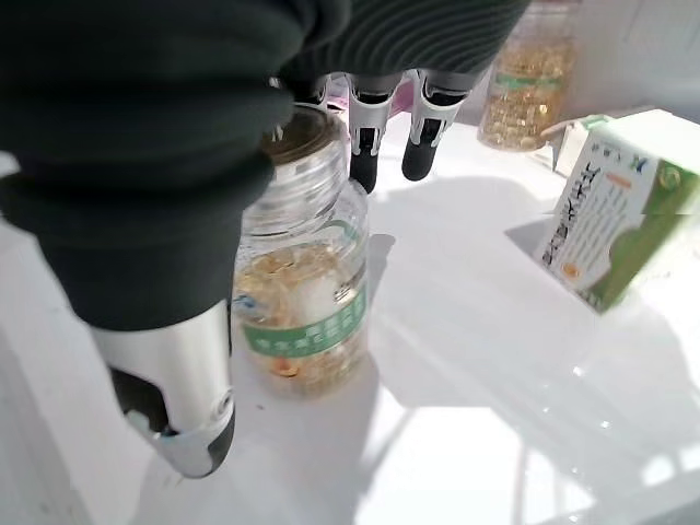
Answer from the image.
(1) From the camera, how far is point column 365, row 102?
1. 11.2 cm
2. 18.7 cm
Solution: 1.
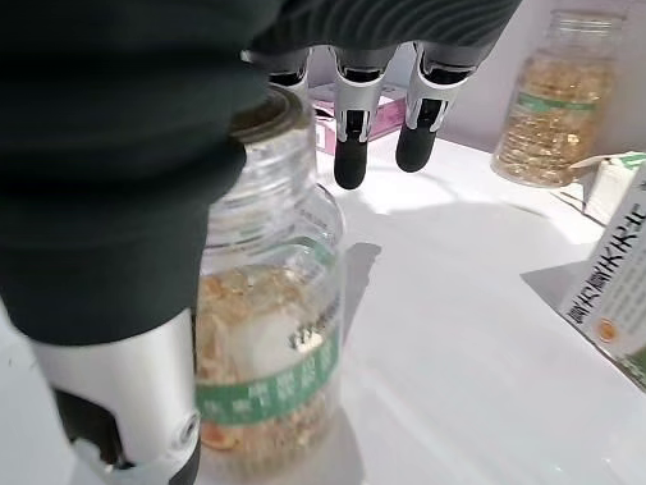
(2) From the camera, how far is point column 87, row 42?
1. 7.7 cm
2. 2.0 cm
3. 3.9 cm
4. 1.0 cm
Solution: 3.
